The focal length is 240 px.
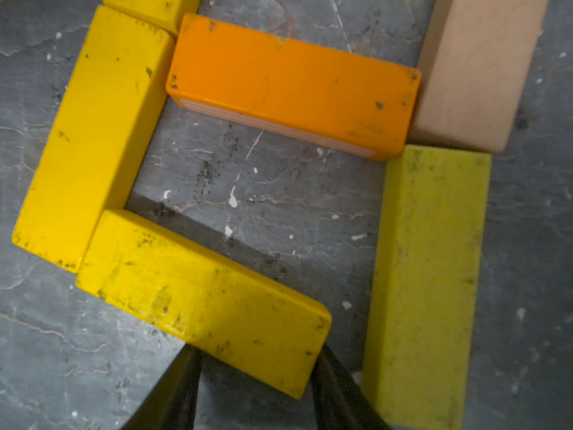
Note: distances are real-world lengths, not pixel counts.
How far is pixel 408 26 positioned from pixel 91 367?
0.184 m

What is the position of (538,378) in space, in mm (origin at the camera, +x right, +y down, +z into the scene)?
(96, 58, 105)

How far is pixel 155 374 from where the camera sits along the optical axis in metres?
0.094

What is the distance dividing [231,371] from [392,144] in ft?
0.333

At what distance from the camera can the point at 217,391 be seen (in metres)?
0.095

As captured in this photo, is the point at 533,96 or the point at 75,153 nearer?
the point at 75,153

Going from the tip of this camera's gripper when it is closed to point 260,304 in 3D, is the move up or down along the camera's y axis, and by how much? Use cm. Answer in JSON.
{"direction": "up", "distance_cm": 2.2}

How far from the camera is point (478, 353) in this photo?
104 millimetres

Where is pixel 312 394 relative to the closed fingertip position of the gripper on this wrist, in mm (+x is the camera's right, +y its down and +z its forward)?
(21, 16, 4)

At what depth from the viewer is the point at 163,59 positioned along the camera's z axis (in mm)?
84

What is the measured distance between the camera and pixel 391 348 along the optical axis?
87 mm

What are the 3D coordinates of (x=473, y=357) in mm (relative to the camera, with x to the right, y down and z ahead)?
(72, 52, 104)

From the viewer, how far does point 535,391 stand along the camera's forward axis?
10.5cm

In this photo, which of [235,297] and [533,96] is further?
[533,96]

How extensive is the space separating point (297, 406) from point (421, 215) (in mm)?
83

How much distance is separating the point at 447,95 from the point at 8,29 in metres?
0.180

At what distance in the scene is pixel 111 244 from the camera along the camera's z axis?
79mm

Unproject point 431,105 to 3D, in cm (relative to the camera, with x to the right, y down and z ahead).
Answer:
(4.9, -3.5, 8.9)

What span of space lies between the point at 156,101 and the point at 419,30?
10.8cm

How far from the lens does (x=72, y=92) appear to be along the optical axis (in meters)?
0.079

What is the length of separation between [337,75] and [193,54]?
52 mm

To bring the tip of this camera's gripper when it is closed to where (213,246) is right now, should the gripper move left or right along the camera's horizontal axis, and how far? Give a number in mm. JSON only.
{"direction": "left", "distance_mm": 19}

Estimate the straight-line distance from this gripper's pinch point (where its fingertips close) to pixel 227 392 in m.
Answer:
0.021

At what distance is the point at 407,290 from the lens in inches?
3.46
